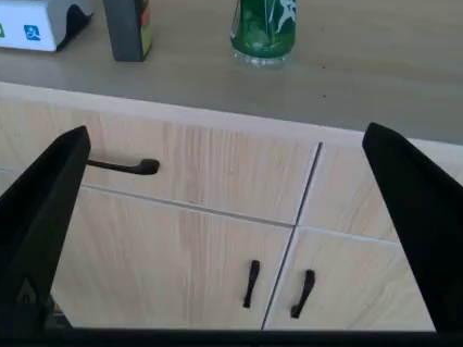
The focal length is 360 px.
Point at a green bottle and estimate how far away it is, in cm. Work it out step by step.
Position in the image: (263, 29)
Edges: (237, 7), (296, 12)
Size in pixels = √((296 - 237)² + (12 - 7)²) = 59 px
Actual size ≈ 5.7 cm
Depth = focal length × actual size / size in pixels = 360 × 5.7 / 59 = 34.8 cm
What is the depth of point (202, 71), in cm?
38.3
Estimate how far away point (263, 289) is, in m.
0.552
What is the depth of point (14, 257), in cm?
7.0
